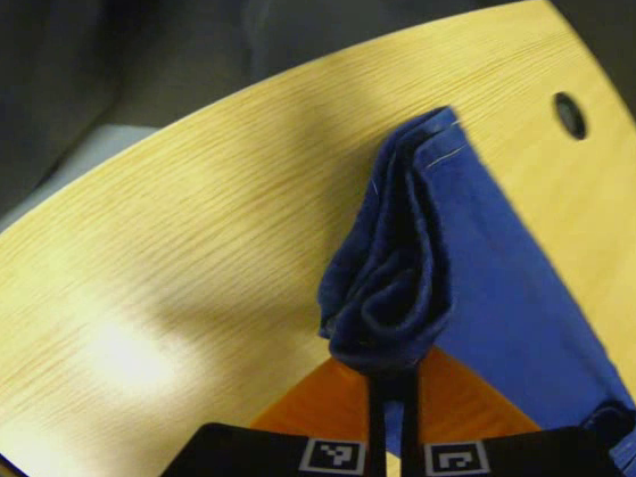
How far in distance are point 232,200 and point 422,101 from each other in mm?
154

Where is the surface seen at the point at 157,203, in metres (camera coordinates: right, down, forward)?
(-0.089, -0.019, 0.186)

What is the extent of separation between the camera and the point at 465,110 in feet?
0.800

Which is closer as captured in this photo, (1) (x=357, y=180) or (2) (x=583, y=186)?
(1) (x=357, y=180)

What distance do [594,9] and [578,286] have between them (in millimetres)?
357

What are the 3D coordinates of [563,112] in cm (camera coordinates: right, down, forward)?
(23.8, -13.8, 27.7)

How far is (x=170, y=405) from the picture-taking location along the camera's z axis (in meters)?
0.173

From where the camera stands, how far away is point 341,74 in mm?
221

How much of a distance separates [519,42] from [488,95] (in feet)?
0.361

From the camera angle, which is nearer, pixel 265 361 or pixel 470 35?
pixel 265 361

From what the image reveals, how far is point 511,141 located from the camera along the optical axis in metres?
0.252

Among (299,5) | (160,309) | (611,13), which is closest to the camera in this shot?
(160,309)

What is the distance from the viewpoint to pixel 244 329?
0.190m

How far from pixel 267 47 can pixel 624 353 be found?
803mm

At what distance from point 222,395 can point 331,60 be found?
245mm

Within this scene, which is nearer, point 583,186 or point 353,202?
point 353,202

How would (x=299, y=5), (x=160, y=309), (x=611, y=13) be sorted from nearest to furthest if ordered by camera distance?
(x=160, y=309)
(x=611, y=13)
(x=299, y=5)

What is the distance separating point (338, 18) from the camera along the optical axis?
1.727 ft

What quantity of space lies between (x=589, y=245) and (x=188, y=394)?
1.123 feet

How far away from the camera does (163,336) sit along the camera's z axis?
7.06 inches

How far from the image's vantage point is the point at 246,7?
50.6cm

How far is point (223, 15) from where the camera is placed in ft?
1.682

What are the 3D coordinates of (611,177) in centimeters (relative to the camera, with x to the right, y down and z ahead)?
(30.6, -6.6, 28.6)
